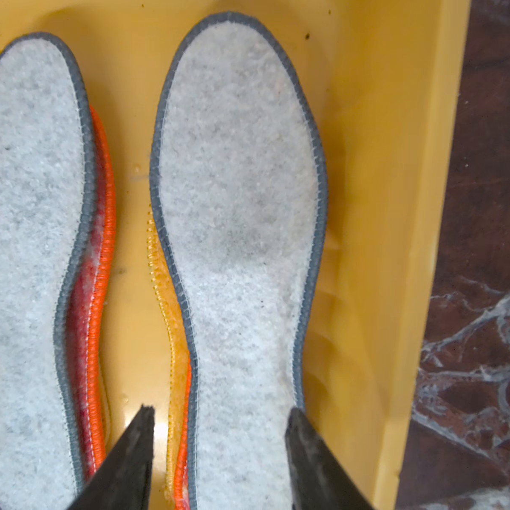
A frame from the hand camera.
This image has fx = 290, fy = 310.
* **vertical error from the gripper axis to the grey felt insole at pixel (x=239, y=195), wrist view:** up 51 mm
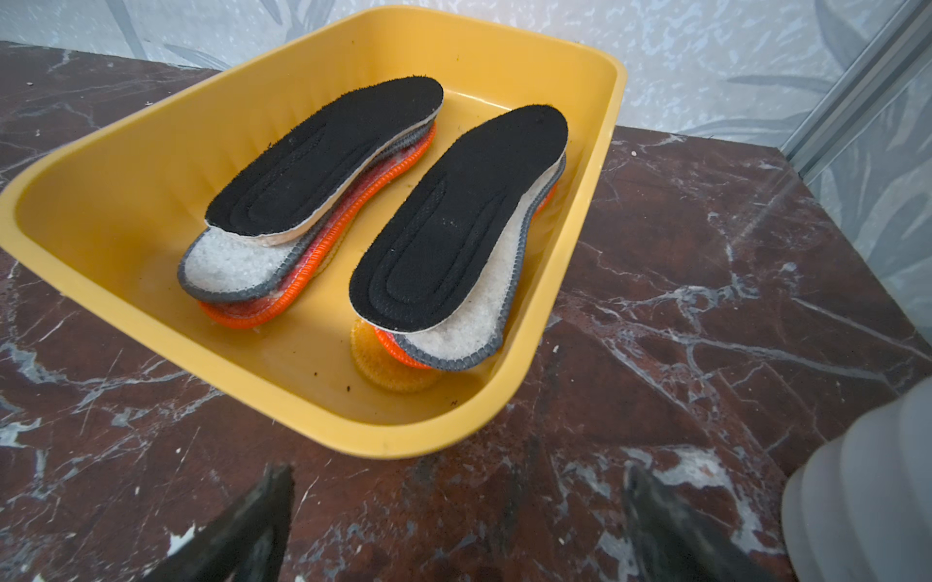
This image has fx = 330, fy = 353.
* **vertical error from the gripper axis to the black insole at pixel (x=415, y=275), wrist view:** up 17 mm
